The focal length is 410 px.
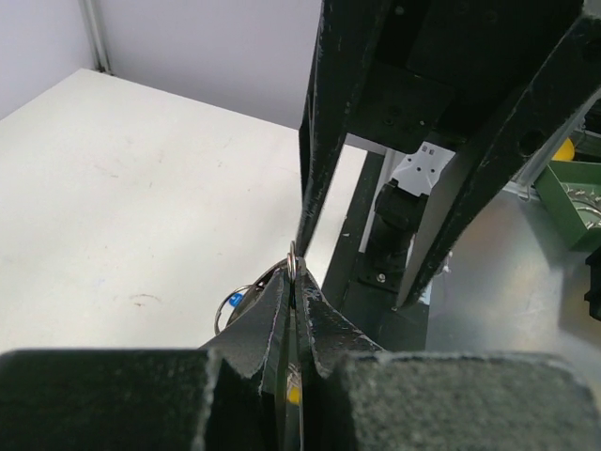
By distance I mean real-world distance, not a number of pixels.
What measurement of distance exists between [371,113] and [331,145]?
0.047 m

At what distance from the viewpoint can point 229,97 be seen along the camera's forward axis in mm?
947

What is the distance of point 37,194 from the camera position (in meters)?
0.676

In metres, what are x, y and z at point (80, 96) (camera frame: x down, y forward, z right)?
(-0.280, 0.879, -0.478)

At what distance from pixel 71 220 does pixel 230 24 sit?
1.624 ft

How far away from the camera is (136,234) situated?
0.649 metres

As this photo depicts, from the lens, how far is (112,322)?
21.45 inches

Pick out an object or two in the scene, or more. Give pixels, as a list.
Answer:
- silver ring (291,266)

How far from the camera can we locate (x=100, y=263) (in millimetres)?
604

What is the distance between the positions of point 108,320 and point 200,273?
0.140 m

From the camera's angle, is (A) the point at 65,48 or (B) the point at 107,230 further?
(A) the point at 65,48

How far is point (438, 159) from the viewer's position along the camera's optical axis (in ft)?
1.836

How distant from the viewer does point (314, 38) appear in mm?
796

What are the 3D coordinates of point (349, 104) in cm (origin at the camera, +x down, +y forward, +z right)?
(-4.4, 15.0, 1.8)

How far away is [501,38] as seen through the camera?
143 millimetres

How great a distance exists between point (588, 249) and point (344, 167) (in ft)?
1.575

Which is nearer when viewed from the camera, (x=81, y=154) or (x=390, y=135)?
(x=390, y=135)

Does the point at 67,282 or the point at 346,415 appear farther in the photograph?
the point at 67,282
